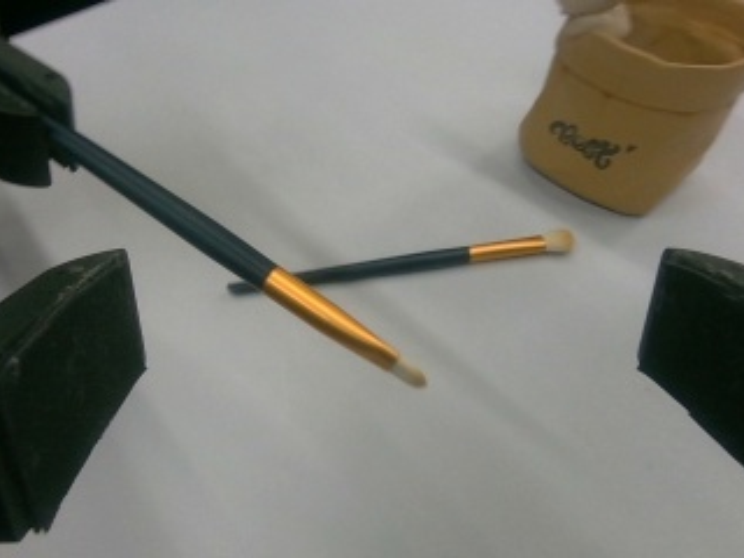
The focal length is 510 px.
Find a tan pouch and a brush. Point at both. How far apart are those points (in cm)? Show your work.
Tan pouch: pixel (624, 122), depth ≈ 20.5 cm
Brush: pixel (556, 240), depth ≈ 22.5 cm
Offset across the image ≈ 5.1 cm
Depth offset = 22.5 − 20.5 = 2.0 cm
Distance = √(offset across the image² + depth offset²) = √(5.1² + 2.0²) = 5.5 cm
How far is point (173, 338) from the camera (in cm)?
21.8
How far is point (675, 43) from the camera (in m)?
0.224
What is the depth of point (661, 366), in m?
0.080
